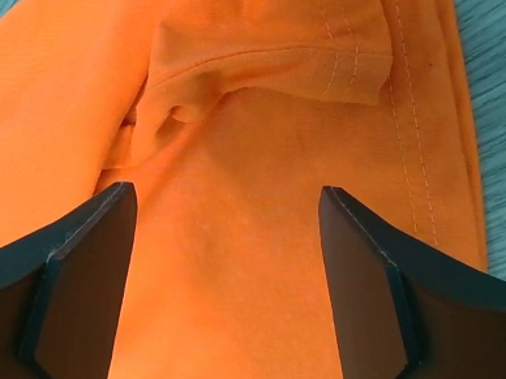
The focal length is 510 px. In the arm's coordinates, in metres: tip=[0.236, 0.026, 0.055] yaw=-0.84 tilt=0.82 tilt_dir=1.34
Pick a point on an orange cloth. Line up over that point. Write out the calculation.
Orange cloth: at (215, 56)
Where the gripper would land: (285, 164)
Offset right in the image ≈ -0.009 m
Offset up in the image ≈ 0.039 m
Image right, in the arm's axes = (cos(yaw), sin(yaw)) = (cos(-0.84), sin(-0.84)) = (0.667, -0.745)
Image up, in the arm's axes = (-sin(yaw), cos(yaw)) = (0.745, 0.667)
Move = offset right × image right + offset up × image up = -0.009 × (0.667, -0.745) + 0.039 × (0.745, 0.667) = (0.023, 0.033) m
Target = tip + move = (0.236, 0.026) + (0.023, 0.033) = (0.259, 0.059) m
Length of the move = √(0.023² + 0.033²) = 0.040 m
Lined up already (within 0.02 m)? 0.040 ≥ 0.02, so no
